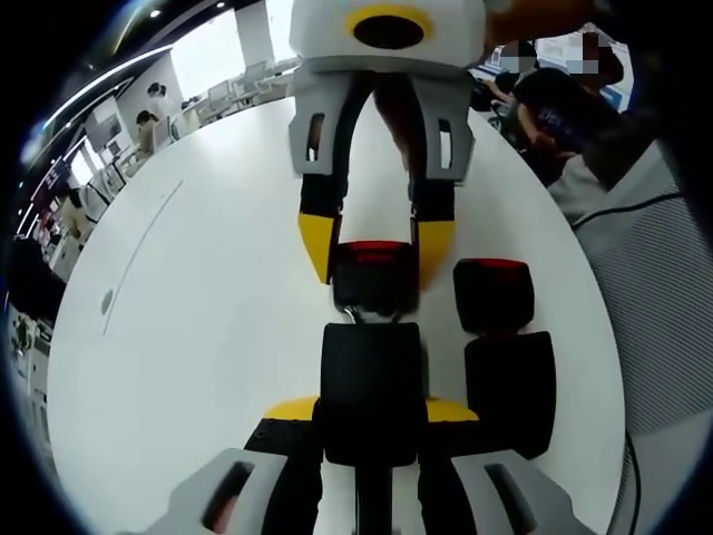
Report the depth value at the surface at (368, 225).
0.194 meters.

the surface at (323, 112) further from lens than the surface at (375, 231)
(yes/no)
No.

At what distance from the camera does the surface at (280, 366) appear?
0.139 meters.

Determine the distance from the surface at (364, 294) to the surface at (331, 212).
0.053 meters.

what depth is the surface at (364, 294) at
0.142 meters.

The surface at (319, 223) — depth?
0.134 meters.

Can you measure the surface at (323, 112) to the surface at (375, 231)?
0.106 meters.

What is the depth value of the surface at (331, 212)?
0.131 meters.

